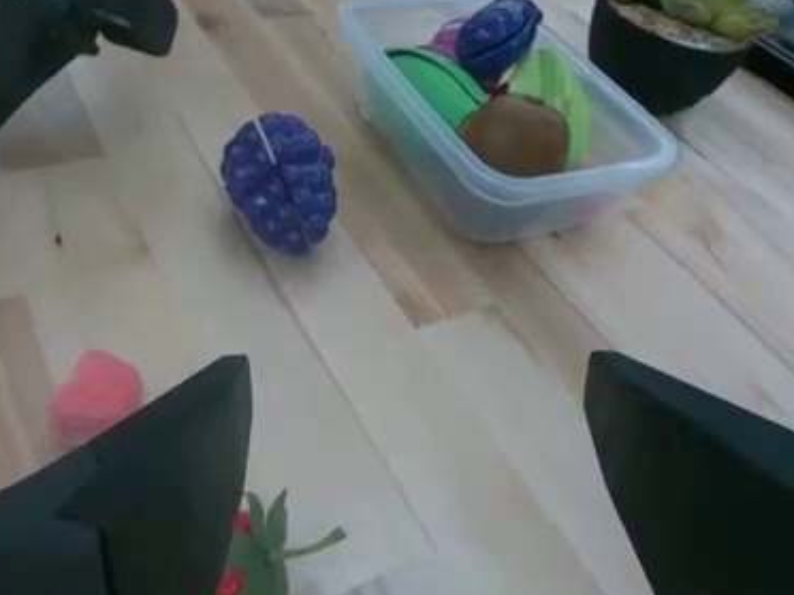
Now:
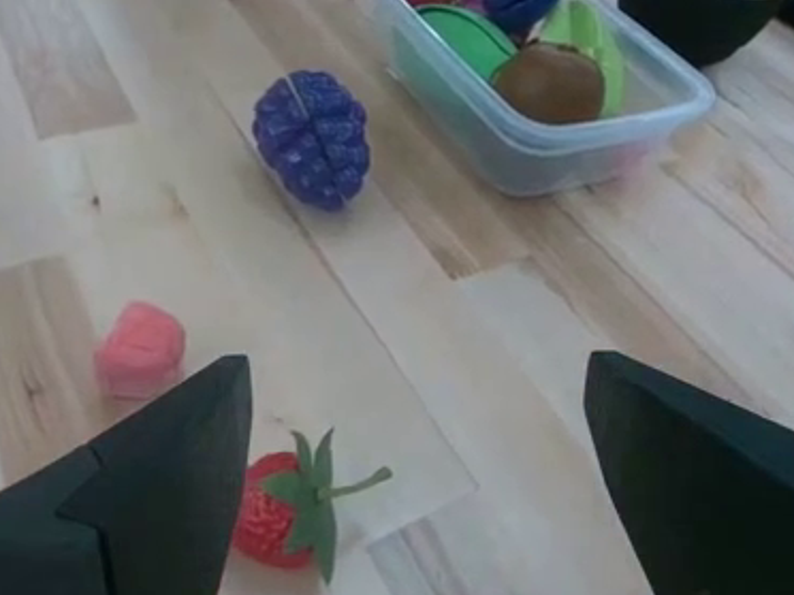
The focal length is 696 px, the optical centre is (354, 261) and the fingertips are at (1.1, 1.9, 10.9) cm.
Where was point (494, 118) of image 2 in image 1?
[461, 168]
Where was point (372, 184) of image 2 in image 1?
[339, 228]
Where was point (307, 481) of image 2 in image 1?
[259, 543]
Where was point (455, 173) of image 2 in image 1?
[423, 218]
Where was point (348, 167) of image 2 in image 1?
[315, 212]
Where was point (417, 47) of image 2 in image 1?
[388, 91]
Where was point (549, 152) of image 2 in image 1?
[515, 203]
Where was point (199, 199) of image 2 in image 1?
[165, 239]
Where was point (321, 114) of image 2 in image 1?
[288, 158]
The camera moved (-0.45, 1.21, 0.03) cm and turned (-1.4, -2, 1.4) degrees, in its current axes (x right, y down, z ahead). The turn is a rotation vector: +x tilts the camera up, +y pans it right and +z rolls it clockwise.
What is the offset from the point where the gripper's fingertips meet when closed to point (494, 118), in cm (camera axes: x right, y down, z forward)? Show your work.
In image 1: (461, 168)
Lens distortion: small
Without the rotation = (461, 168) rotated by (1.4, 2, -1.4) degrees = (484, 147)
Parallax in y = 147 - 118 = 29 px
Pixels from centre = 147 - 261 = -114 px
Depth = (focal length · move down - pixels from centre · move ahead) / parallax = (696 · 1.21 - (-114) · 0.03) / 29 = (842.16 - (-3.42)) / 29 = 845.58 / 29 = 29.2 cm
Right of the camera = (x - centre x) · depth / focal length = (494 - 354) · 29.2 / 696 = 5.9 cm
Down from the camera = (y - centre y) · depth / focal length = (118 - 261) · 29.2 / 696 = -6.0 cm
Offset = (right, down, depth) - fingertips = (5.9, -6.0, 29.2) - (1.1, 1.9, 10.9) = (4.8, -7.9, 18.3) cm
Between the fingers? no
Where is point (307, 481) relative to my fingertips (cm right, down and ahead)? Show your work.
In image 1: (259, 543)
Lens distortion: small
Without the rotation = (259, 543) rotated by (1.4, 2, -1.4) degrees = (291, 524)
Parallax in y = 524 - 481 = 43 px
Pixels from centre = 524 - 261 = 263 px
Depth = (focal length · move down - pixels from centre · move ahead) / parallax = (696 · 1.21 - 263 · 0.03) / 43 = (842.16 - 7.89) / 43 = 834.27 / 43 = 19.4 cm
Right of the camera = (x - centre x) · depth / focal length = (307 - 354) · 19.4 / 696 = -1.3 cm
Down from the camera = (y - centre y) · depth / focal length = (481 - 261) · 19.4 / 696 = 6.1 cm
Offset = (right, down, depth) - fingertips = (-1.3, 6.1, 19.4) - (1.1, 1.9, 10.9) = (-2.4, 4.2, 8.5) cm
Between the fingers? no
